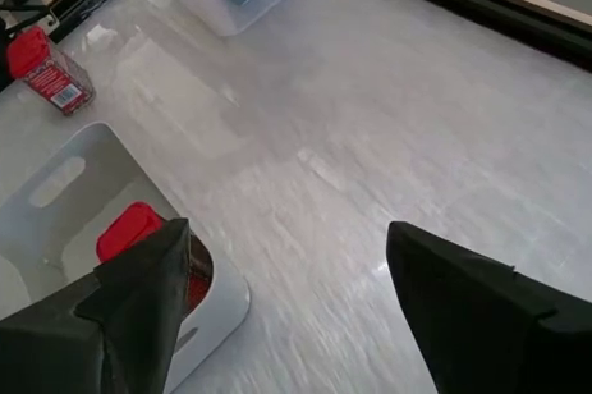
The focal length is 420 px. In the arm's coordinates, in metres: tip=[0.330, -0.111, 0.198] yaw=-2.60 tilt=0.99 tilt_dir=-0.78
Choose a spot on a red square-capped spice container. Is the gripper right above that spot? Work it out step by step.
Red square-capped spice container: at (40, 65)
Going straight down, the gripper lands at: (382, 357)
Error right in the picture ≈ -0.298 m
Error up in the picture ≈ 0.291 m
Picture right, in the arm's axes = (cos(yaw), sin(yaw)) = (cos(-2.60), sin(-2.60)) = (-0.857, -0.516)
Picture up, in the arm's axes = (-sin(yaw), cos(yaw)) = (0.516, -0.857)
Move = error right × picture right + error up × picture up = -0.298 × (-0.857, -0.516) + 0.291 × (0.516, -0.857) = (0.406, -0.096) m
Goal = tip + move = (0.330, -0.111) + (0.406, -0.096) = (0.736, -0.207) m
Distance to move = √(0.406² + (-0.096)²) = 0.417 m
Lined up (within 0.02 m)? 0.417 ≥ 0.02, so no
